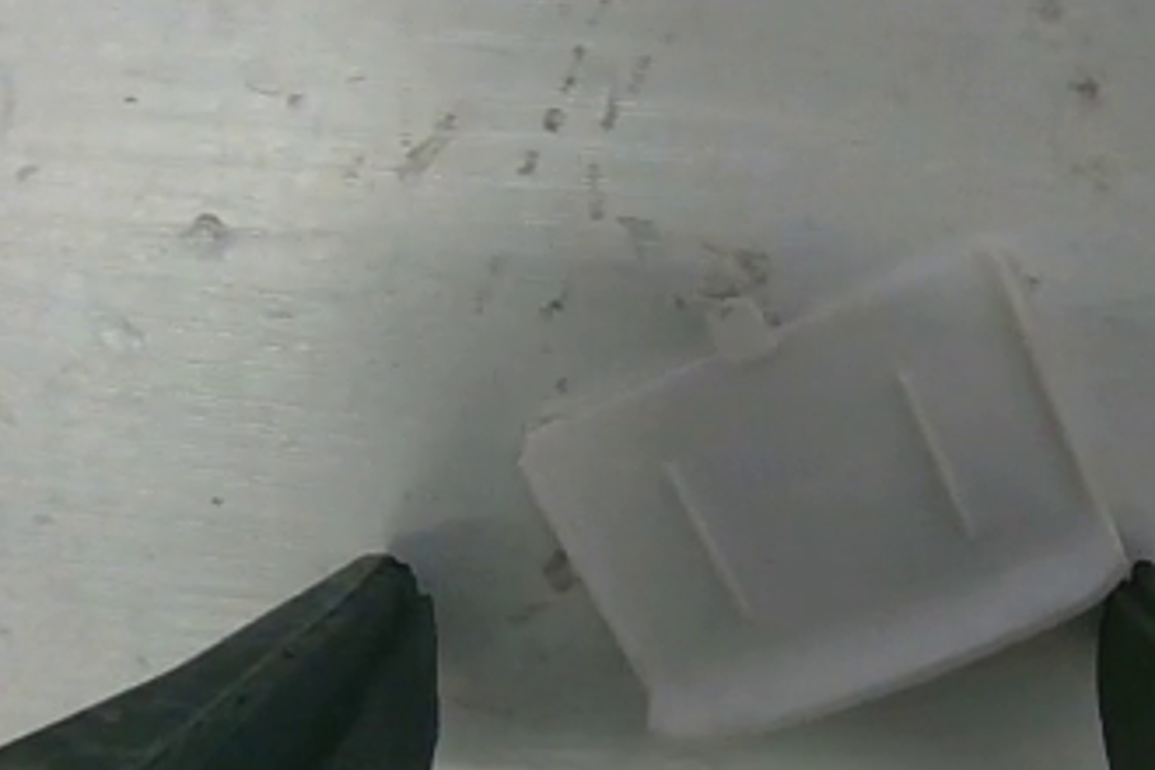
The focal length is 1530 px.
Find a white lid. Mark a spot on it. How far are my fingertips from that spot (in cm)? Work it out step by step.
Where the fingertips would meet: at (763, 580), depth ≈ 14.9 cm
White lid: at (820, 509), depth ≈ 14.7 cm
Ahead = object depth - fingertip depth = 14.7 - 14.9 = -0.2 cm
Right of the fingertips ≈ 0.6 cm
Down from the fingertips ≈ -0.7 cm
Straight-line distance = √(ahead² + right² + down²) = √((-0.2)² + 0.6² + (-0.7)²) = 0.9 cm
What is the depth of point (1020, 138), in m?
0.13
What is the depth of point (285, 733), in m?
0.10
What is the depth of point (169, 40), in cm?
13.0
